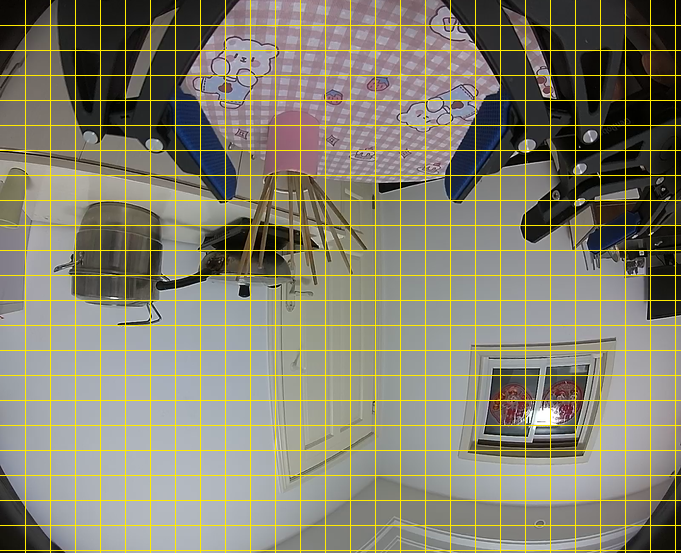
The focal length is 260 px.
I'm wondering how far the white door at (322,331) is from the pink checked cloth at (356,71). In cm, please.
Around 131.2 centimeters.
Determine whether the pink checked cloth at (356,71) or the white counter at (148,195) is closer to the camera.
The pink checked cloth.
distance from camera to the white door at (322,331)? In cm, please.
Around 143.6 centimeters.
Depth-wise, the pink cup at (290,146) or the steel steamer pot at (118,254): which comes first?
The pink cup.
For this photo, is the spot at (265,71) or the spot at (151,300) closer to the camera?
The spot at (265,71).
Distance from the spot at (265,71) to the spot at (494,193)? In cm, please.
Around 165.7 centimeters.
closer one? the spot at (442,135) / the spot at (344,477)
The spot at (442,135).
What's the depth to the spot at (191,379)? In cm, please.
Around 84.9 centimeters.
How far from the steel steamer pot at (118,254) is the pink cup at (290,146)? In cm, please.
Around 46.3 centimeters.
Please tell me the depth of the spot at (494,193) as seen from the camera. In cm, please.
Around 146.1 centimeters.
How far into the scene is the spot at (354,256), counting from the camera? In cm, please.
Around 170.9 centimeters.
